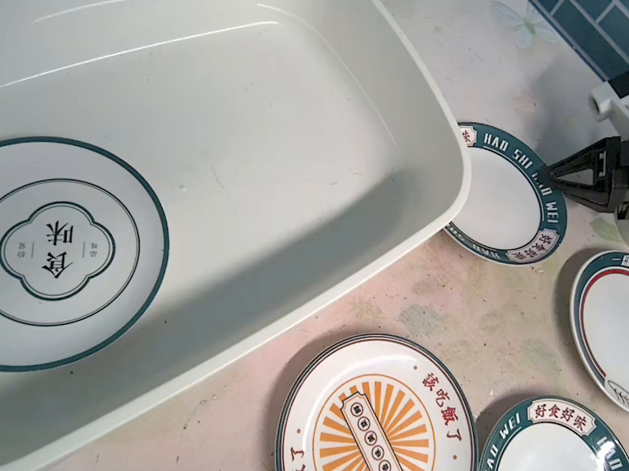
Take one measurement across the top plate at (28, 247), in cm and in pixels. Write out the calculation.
Real size ≈ 17.9 cm
Edge pixels: (28, 138), (28, 369)
Size in the image = 369 − 138 = 231 px
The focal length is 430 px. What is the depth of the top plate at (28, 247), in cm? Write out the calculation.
Distance from the camera = focal length × real size / size in the image = 430 × 17.9 / 231 = 33.3 cm
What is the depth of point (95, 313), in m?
0.340
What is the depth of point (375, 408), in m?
0.389
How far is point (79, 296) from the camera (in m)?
0.340
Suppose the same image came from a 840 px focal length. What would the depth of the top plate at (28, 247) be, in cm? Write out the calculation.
Distance from the camera = focal length × real size / size in the image = 840 × 17.9 / 231 = 65.1 cm
